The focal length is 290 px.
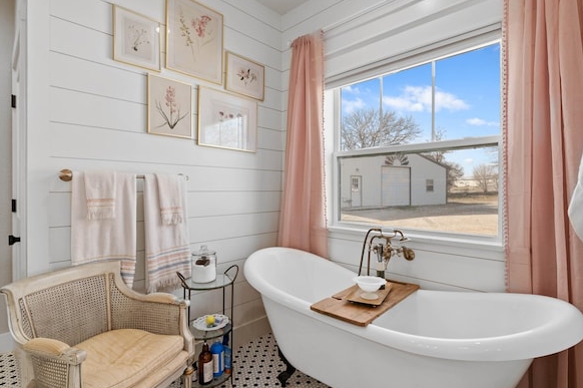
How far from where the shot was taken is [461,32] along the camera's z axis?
173 cm

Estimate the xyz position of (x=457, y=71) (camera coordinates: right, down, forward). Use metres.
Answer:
(1.08, -0.80, 1.89)

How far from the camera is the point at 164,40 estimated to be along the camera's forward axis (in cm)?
200

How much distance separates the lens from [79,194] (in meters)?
1.60

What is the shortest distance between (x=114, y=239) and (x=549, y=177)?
90.8 inches

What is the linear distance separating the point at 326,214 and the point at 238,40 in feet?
5.31

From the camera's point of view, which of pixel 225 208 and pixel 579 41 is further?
pixel 225 208

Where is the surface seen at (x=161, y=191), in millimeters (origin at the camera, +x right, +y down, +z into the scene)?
(-813, -14, 1863)

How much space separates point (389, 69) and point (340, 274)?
5.00 feet

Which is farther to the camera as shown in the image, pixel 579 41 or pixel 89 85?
pixel 89 85

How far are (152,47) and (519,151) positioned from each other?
2.24 m

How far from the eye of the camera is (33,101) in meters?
1.52

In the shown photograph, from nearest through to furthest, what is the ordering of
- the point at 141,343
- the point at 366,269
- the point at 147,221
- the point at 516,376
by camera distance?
the point at 516,376 < the point at 141,343 < the point at 147,221 < the point at 366,269

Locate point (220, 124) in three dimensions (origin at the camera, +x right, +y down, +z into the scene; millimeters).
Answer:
(-556, -547, 2323)

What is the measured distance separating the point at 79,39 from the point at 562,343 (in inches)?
103

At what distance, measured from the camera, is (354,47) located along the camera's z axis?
2.23 m

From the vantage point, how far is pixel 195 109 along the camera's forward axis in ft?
7.14

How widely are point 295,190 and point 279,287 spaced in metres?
0.79

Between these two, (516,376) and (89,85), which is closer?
(516,376)

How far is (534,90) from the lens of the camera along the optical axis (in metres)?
1.40

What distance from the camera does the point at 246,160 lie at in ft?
8.28

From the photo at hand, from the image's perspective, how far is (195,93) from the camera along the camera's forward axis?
218 centimetres

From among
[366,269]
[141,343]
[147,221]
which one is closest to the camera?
[141,343]
